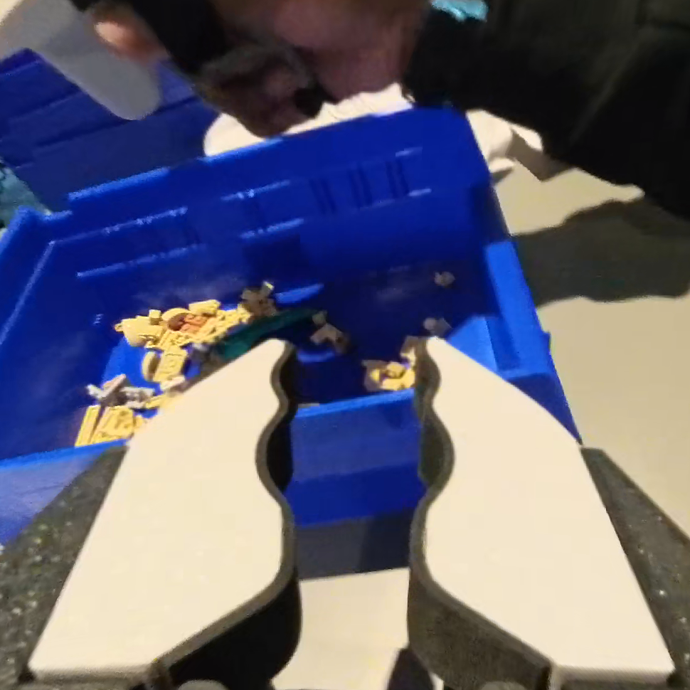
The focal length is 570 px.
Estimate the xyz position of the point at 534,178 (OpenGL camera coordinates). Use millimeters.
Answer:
(143, 120, -434)

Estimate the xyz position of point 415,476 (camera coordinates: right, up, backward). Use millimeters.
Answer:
(31, -58, -243)

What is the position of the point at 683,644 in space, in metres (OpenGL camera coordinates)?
(0.038, -0.034, -0.060)

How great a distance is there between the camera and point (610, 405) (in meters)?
0.285

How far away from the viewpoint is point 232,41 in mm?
241

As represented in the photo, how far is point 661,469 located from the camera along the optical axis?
0.837ft

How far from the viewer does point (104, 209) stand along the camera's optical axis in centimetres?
37.7

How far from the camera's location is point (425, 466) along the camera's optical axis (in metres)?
0.103

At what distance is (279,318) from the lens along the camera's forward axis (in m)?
0.379

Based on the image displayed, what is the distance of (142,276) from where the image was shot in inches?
16.02

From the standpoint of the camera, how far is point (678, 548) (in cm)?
7.3

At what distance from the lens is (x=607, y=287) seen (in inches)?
13.40

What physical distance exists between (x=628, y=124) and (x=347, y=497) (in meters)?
0.217
